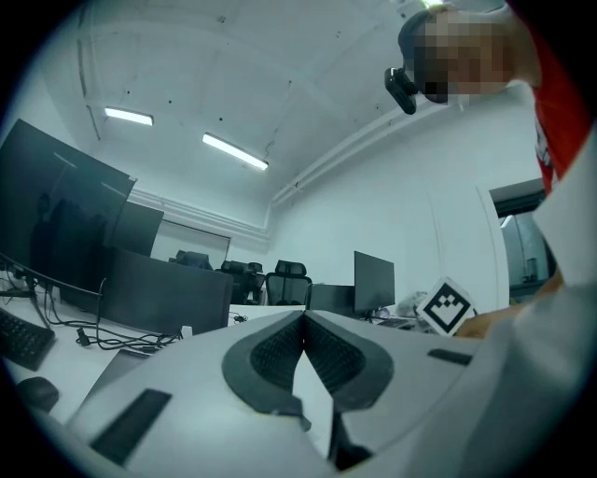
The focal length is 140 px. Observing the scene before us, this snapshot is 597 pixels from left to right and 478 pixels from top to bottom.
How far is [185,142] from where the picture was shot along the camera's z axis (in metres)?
2.171

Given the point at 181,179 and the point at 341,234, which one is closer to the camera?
the point at 341,234

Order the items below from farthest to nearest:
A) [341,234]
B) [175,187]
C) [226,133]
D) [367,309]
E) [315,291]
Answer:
1. [175,187]
2. [226,133]
3. [341,234]
4. [367,309]
5. [315,291]

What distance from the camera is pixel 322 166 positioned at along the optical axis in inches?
93.36

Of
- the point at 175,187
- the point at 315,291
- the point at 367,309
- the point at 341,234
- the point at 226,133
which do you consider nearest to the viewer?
the point at 315,291

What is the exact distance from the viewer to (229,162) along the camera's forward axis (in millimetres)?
2814

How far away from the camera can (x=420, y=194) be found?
1.205 metres

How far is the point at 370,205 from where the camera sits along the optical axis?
1.679m

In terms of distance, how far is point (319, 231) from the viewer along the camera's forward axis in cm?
230.6

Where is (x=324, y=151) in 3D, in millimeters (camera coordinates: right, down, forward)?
(471, -1655, 2411)

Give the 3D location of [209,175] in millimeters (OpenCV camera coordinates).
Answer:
(-2242, -1562, 2995)

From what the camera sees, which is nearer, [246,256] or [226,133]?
[226,133]

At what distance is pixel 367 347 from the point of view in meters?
0.066

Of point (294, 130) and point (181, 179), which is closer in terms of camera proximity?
point (294, 130)

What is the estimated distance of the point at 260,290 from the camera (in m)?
2.546

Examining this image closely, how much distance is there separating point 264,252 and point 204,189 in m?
2.159

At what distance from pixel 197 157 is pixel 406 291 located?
439.8 cm

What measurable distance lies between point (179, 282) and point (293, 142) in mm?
2748

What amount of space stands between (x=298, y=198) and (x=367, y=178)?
1654 millimetres

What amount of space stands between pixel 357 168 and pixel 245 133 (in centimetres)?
209.3

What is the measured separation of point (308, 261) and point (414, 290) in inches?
61.40

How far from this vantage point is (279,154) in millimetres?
2590

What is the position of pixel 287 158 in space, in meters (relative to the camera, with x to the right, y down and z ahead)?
(-0.238, -1.650, 2.656)
